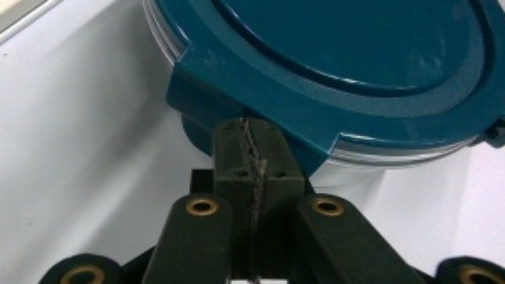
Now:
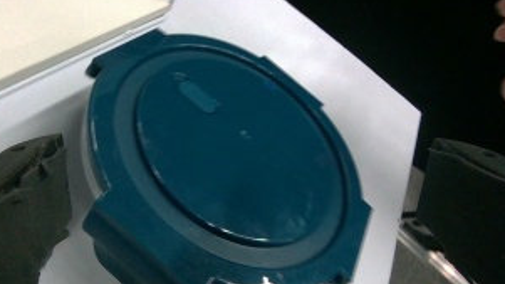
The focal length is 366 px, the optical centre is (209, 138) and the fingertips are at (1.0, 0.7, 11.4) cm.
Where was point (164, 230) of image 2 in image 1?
[267, 85]
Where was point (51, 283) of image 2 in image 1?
[128, 172]
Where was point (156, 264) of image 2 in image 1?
[267, 123]
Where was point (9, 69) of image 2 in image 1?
out of view
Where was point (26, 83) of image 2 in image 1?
out of view
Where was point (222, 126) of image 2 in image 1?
out of view
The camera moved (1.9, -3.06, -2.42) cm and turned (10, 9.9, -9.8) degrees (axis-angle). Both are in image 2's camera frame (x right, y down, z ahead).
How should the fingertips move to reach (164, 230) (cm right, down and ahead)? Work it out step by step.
In image 1: (267, 85)
Lens distortion: small
With the camera's turn undone = (267, 85) rotated by (-10, -9.9, 9.8) degrees = (206, 154)
Shift in y = 154 − 230 = -76 px
Pixels from centre = 154 − 138 = 16 px
Depth = (focal length × move down − pixels from centre × move ahead) ÷ shift = (366 × (-3.06) − 16 × (-2.42)) ÷ (-76) = (-1119.96 − (-38.72)) ÷ (-76) = -1081.24 ÷ (-76) = 14.2 cm
Right of the camera = (x − centre x) × depth ÷ focal length = (164 − 209) × 14.2 ÷ 366 = -1.7 cm
Down from the camera = (y − centre y) × depth ÷ focal length = (230 − 138) × 14.2 ÷ 366 = 3.6 cm
Offset = (right, down, depth) − fingertips = (-1.7, 3.6, 14.2) − (1.0, 0.7, 11.4) = (-2.7, 2.9, 2.8) cm
Between the fingers? no
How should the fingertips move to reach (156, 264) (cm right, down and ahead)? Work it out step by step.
In image 1: (267, 123)
Lens distortion: small
With the camera's turn undone = (267, 123) rotated by (-10, -9.9, 9.8) degrees = (200, 192)
Shift in y = 192 − 264 = -72 px
Pixels from centre = 192 − 138 = 54 px
Depth = (focal length × move down − pixels from centre × move ahead) ÷ shift = (366 × (-3.06) − 54 × (-2.42)) ÷ (-72) = (-1119.96 − (-130.68)) ÷ (-72) = -989.28 ÷ (-72) = 13.7 cm
Right of the camera = (x − centre x) × depth ÷ focal length = (156 − 209) × 13.7 ÷ 366 = -2.0 cm
Down from the camera = (y − centre y) × depth ÷ focal length = (264 − 138) × 13.7 ÷ 366 = 4.7 cm
Offset = (right, down, depth) − fingertips = (-2.0, 4.7, 13.7) − (1.0, 0.7, 11.4) = (-3.0, 4.0, 2.3) cm
Between the fingers? no
